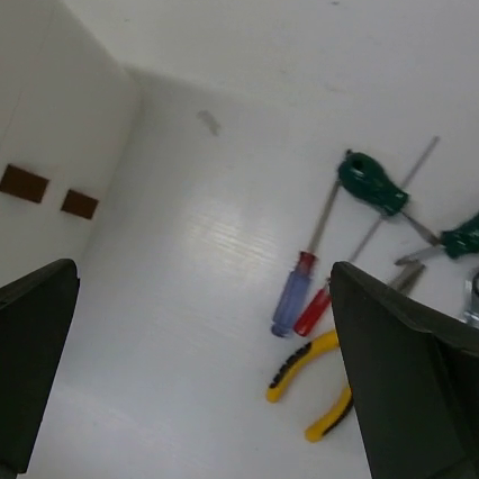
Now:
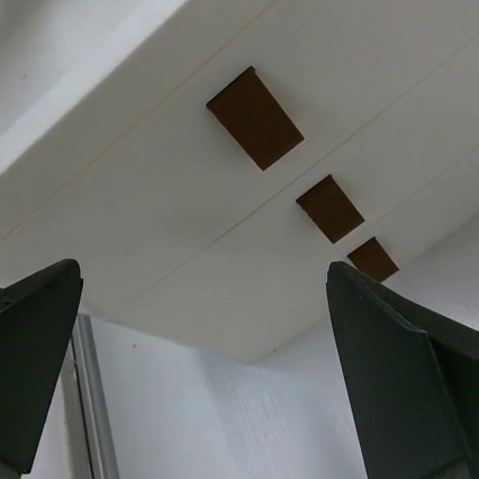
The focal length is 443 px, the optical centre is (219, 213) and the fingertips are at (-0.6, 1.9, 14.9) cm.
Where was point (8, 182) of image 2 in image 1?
out of view
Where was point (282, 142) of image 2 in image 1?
out of view
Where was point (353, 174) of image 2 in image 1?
[24, 156]
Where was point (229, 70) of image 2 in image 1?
out of view
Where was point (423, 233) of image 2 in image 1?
[99, 170]
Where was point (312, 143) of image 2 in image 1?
out of view
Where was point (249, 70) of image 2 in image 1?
out of view
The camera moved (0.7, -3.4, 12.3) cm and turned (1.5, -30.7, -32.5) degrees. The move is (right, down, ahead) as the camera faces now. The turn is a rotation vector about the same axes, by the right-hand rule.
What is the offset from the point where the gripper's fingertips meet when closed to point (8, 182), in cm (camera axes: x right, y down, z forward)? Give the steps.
Match in image 1: out of view, so can't triangulate
Estimated depth ≈ 14.6 cm
Right of the camera = (x - centre x) · depth / focal length = (8 - 219) · 14.6 / 443 = -7.0 cm
Down from the camera = (y - centre y) · depth / focal length = (182 - 213) · 14.6 / 443 = -1.0 cm
Offset = (right, down, depth) - fingertips = (-7.0, -1.0, 14.6) - (-0.6, 1.9, 14.9) = (-6.4, -2.9, -0.3) cm
Between the fingers? no
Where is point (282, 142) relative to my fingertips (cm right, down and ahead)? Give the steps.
Match in image 1: out of view, so can't triangulate
Estimated depth ≈ 16.3 cm
Right of the camera = (x - centre x) · depth / focal length = (282 - 219) · 16.3 / 443 = 2.3 cm
Down from the camera = (y - centre y) · depth / focal length = (142 - 213) · 16.3 / 443 = -2.6 cm
Offset = (right, down, depth) - fingertips = (2.3, -2.6, 16.3) - (-0.6, 1.9, 14.9) = (2.9, -4.5, 1.4) cm
Between the fingers? no
